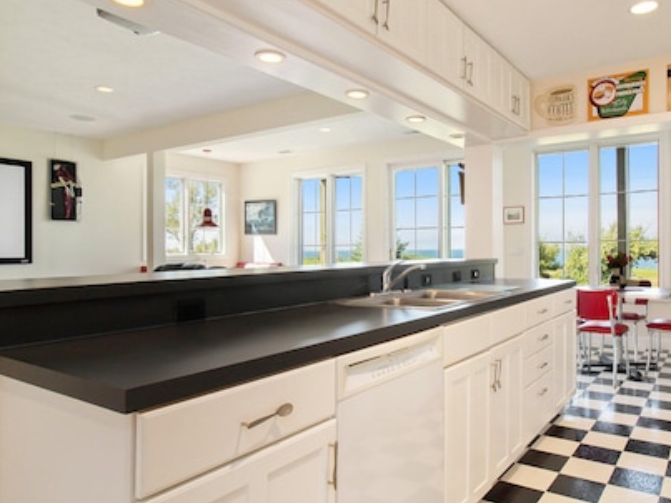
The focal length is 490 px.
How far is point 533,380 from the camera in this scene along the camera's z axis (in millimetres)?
2491

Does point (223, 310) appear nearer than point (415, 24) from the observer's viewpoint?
Yes

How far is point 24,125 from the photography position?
6453 mm

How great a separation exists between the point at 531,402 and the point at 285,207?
20.4ft

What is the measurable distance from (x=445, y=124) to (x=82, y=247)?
5.42 m

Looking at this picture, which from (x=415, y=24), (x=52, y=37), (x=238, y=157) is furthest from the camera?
(x=238, y=157)

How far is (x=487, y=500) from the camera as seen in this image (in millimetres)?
2080

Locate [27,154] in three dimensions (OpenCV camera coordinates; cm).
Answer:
(-362, -115, 658)

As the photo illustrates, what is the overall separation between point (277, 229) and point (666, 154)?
5727mm

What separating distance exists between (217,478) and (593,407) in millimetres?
3114

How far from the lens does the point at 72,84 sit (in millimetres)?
4800

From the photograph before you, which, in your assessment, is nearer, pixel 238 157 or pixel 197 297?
pixel 197 297

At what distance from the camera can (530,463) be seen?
7.91ft

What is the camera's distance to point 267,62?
2415 mm

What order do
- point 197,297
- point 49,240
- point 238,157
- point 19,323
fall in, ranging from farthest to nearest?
point 238,157, point 49,240, point 197,297, point 19,323

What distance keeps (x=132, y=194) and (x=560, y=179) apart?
5855mm

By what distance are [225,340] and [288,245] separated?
6.88 m

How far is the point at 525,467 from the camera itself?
93.5 inches

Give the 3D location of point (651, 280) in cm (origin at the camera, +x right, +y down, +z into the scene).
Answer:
(350, 32, 496)

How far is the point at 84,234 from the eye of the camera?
7002mm

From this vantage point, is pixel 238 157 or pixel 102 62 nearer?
pixel 102 62

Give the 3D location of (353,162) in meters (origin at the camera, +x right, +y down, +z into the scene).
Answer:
(0.31, -1.30, 7.27)

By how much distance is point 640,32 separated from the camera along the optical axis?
9.76 feet
